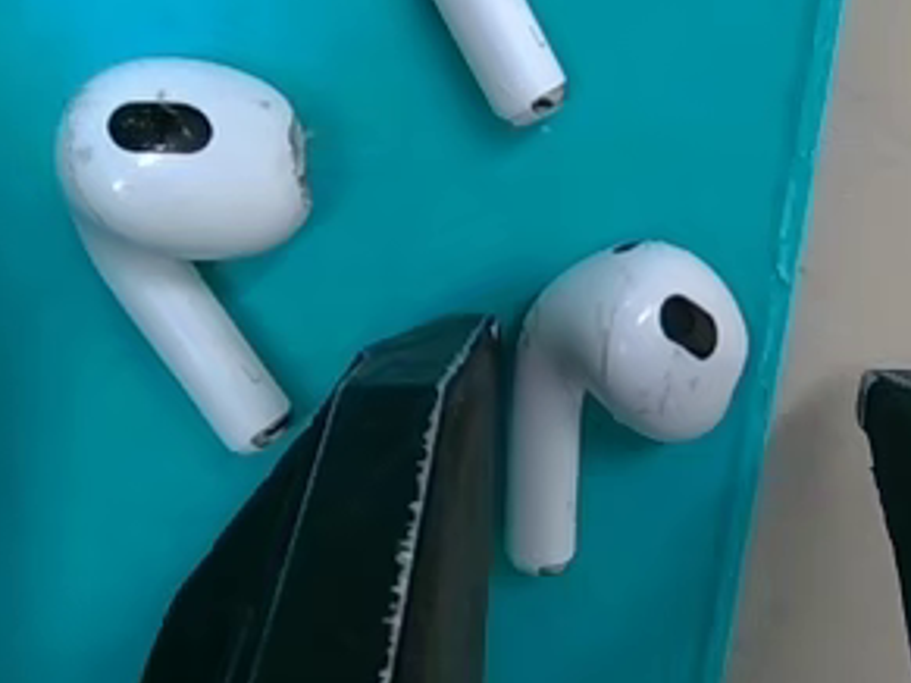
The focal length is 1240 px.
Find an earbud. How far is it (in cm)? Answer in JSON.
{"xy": [180, 151], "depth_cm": 8.9}
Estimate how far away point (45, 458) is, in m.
0.102
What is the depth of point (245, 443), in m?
0.099
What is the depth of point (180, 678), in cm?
6.3
